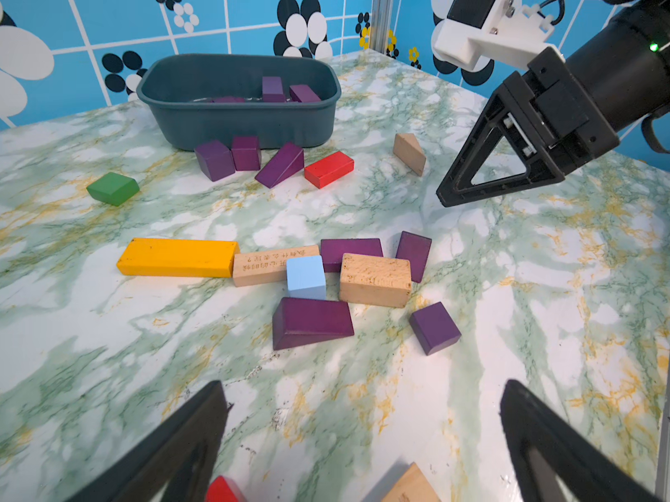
**The bin at (x=242, y=119) — depth?**
34.7 cm.

**Estimate the depth separation of pixel (x=545, y=122) relative to pixel (x=145, y=463).**
8.4 cm.

**Is pixel (x=25, y=120) set back farther from the camera than pixel (x=460, y=273)? Yes or no?**
Yes.

**In this picture, how far from the camera is pixel (x=30, y=153)?**
36.3 cm.

**Is it the case that pixel (x=418, y=175) is closer to the camera than pixel (x=202, y=32)? Yes or no?**
Yes.

**Please give distance of pixel (x=202, y=32) from pixel (x=460, y=273).**
55.4 cm.

